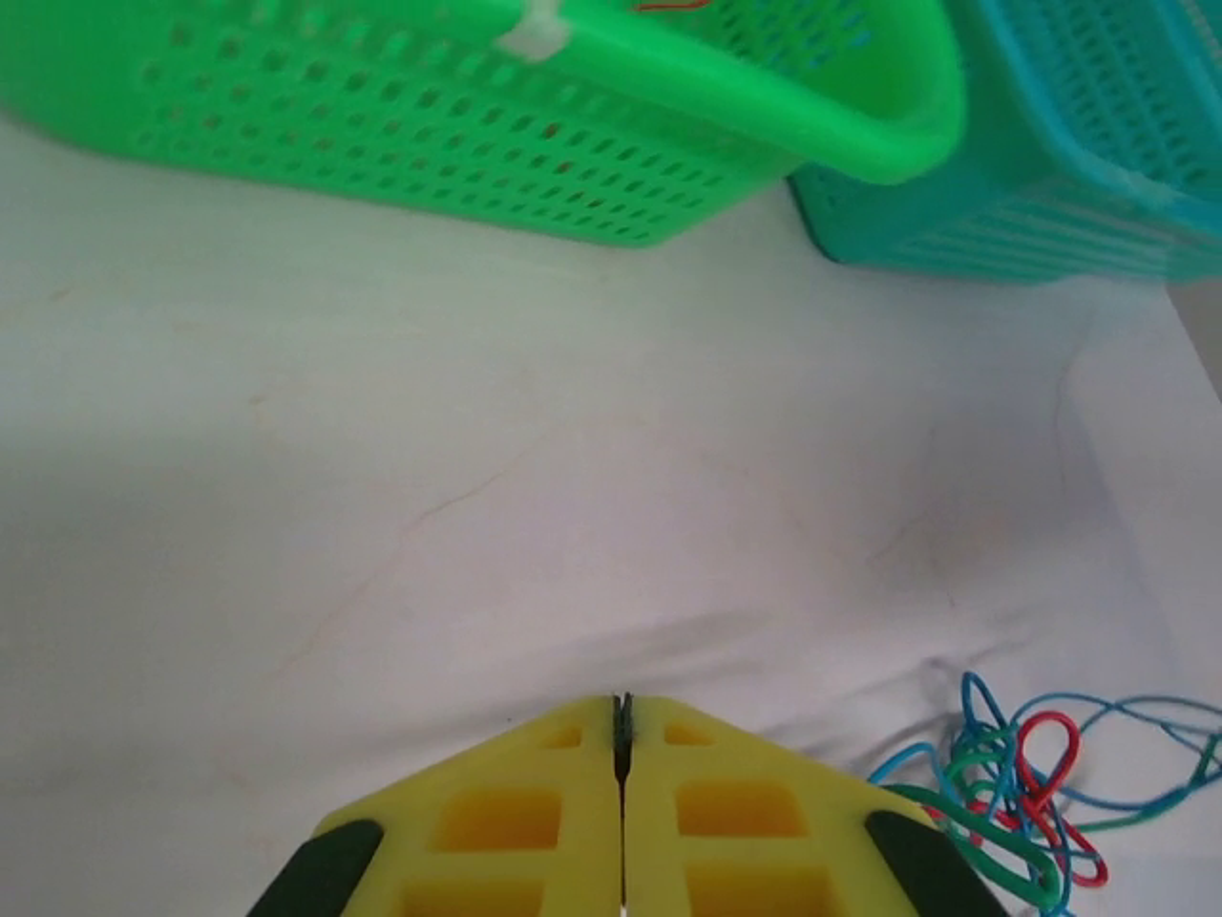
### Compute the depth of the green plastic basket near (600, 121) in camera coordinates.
around 16.4 centimetres

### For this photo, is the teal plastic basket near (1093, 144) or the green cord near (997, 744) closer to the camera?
the green cord

